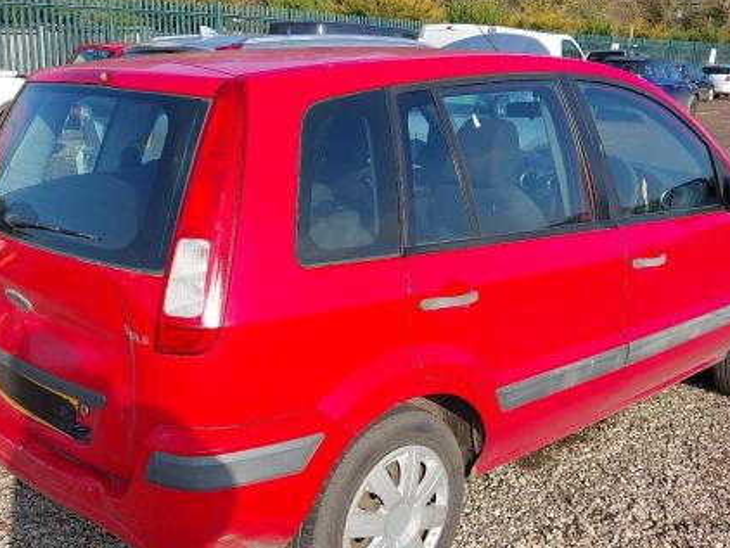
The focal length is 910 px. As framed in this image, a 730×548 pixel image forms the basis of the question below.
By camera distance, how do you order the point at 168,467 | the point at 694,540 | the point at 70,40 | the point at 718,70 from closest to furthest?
the point at 168,467, the point at 694,540, the point at 70,40, the point at 718,70

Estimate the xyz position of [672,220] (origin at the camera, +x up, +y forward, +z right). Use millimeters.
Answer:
(221, 3831, 1276)

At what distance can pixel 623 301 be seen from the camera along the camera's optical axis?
357cm

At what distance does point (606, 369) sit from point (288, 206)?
1686mm

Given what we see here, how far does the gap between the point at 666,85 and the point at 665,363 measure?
2432cm

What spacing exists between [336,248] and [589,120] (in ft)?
4.74

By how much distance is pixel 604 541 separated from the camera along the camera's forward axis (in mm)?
3421

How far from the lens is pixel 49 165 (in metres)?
2.99

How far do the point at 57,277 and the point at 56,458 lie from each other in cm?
57

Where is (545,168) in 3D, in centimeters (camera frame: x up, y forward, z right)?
(39, 339, 67)

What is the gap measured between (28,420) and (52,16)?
16003 millimetres

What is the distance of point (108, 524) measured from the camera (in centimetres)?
260

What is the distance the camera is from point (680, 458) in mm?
4149

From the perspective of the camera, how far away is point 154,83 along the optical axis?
2.69 m

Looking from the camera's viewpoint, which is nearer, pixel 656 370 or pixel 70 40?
pixel 656 370

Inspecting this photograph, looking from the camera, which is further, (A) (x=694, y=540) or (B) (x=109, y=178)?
(A) (x=694, y=540)

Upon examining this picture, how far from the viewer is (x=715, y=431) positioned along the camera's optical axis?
4456 millimetres

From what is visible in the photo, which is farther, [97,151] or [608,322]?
[608,322]

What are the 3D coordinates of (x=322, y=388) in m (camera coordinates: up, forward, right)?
(-0.32, 2.53, -0.12)

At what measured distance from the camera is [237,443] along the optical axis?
2403 millimetres

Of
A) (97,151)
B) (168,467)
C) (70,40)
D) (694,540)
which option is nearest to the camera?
(168,467)

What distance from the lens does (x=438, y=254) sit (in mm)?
2830

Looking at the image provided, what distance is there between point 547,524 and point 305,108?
75.8 inches
